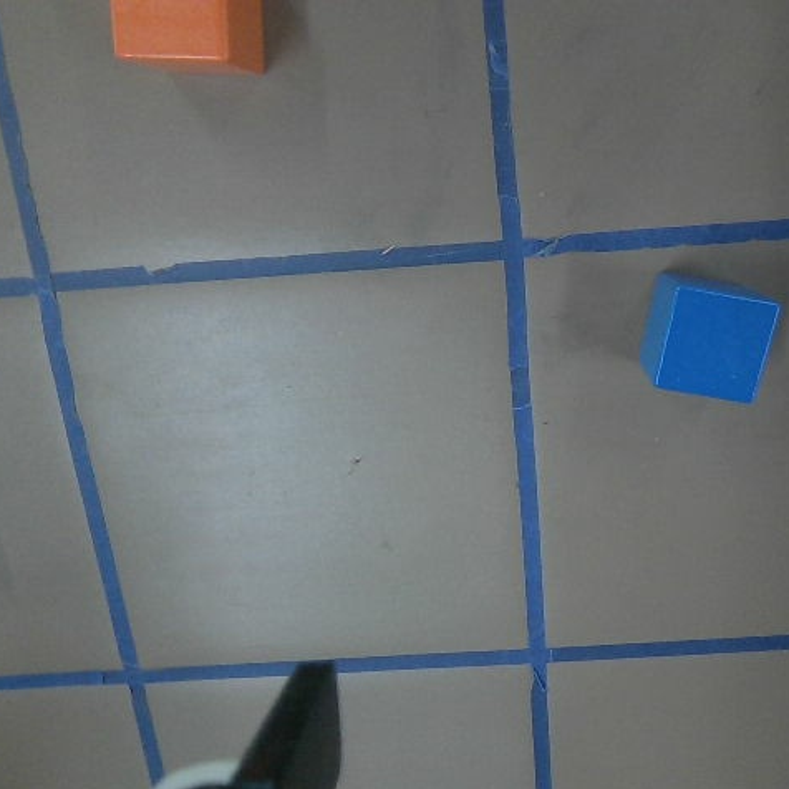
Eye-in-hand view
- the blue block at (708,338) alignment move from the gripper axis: right 7.8 centimeters / up 6.3 centimeters
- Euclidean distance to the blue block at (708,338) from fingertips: 22.4 centimeters
